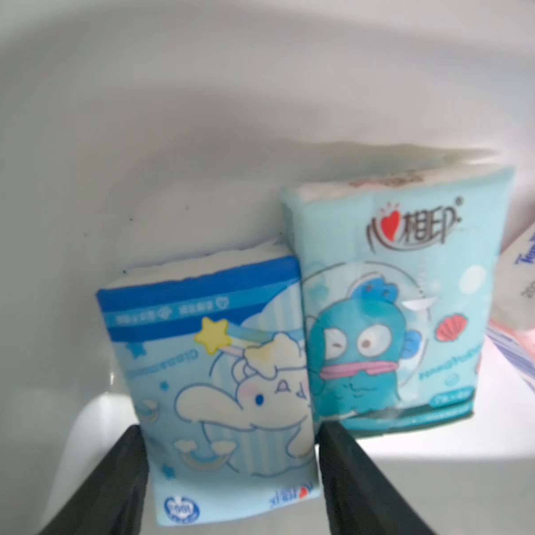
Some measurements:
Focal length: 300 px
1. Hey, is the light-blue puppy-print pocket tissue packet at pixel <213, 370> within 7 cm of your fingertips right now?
yes
